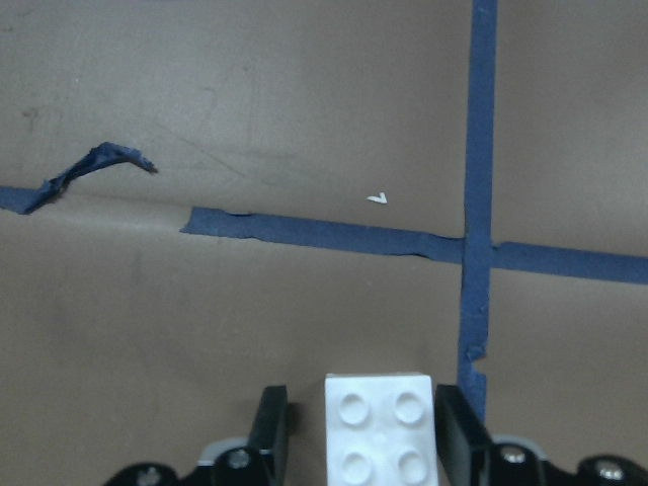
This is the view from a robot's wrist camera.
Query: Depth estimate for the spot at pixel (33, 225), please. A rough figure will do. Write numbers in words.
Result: one hundred seventy millimetres
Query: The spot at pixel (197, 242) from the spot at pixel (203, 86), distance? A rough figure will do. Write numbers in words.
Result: sixty-two millimetres
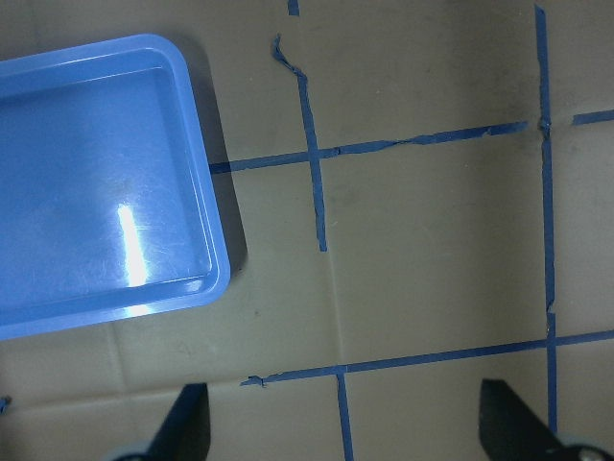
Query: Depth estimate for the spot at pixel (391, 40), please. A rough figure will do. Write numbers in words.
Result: four hundred thirty-four millimetres
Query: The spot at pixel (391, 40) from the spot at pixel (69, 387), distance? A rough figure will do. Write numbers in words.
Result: five hundred twelve millimetres
